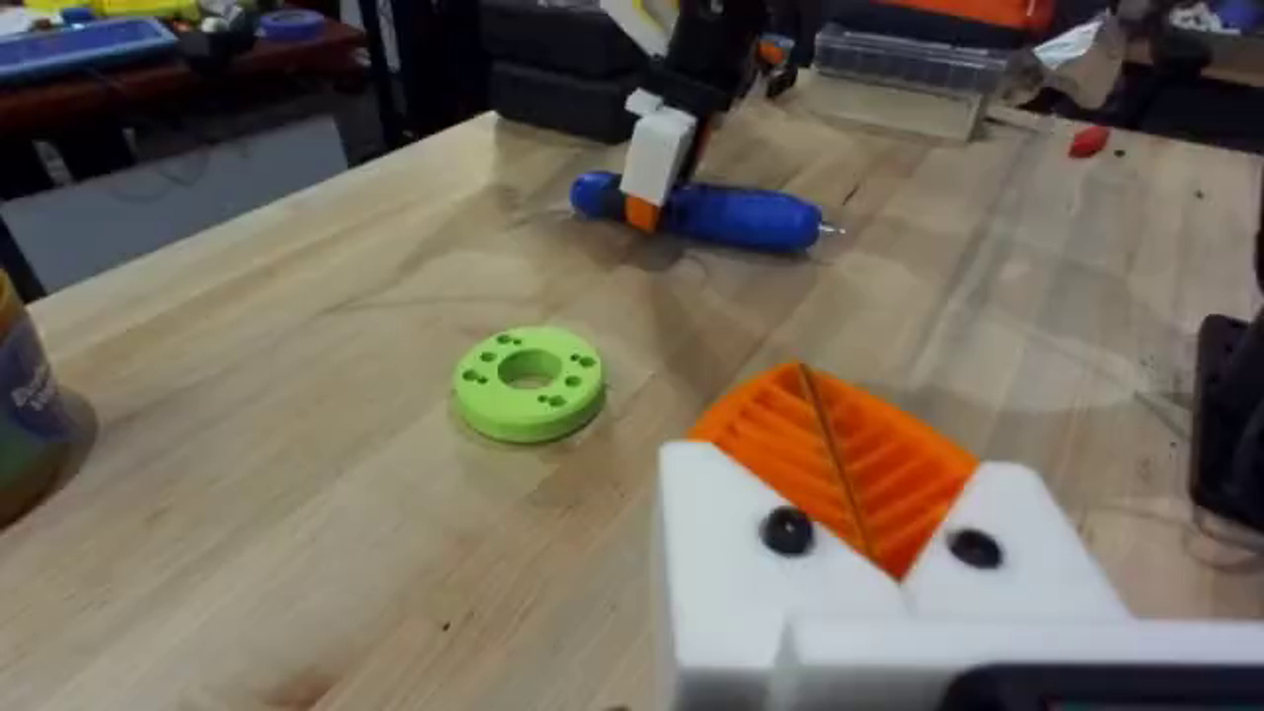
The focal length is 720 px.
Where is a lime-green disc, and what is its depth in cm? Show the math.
Pixel: (528, 382)
Edges: (453, 384), (603, 384)
Size in pixels = 603 − 453 = 150 px
Actual size ≈ 8.7 cm
Depth = focal length × actual size / size in pixels = 720 × 8.7 / 150 = 41.8 cm
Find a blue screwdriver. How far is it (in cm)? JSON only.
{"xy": [765, 220], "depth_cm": 54.7}
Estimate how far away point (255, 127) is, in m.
1.422
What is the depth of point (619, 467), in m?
0.393
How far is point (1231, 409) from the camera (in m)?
0.409
